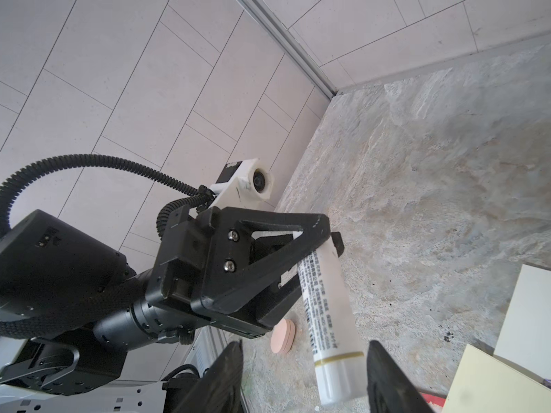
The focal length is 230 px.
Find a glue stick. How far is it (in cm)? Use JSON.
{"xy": [323, 307], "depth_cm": 11.7}
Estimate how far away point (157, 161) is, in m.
0.584
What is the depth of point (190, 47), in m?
0.552
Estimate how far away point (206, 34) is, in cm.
55.7
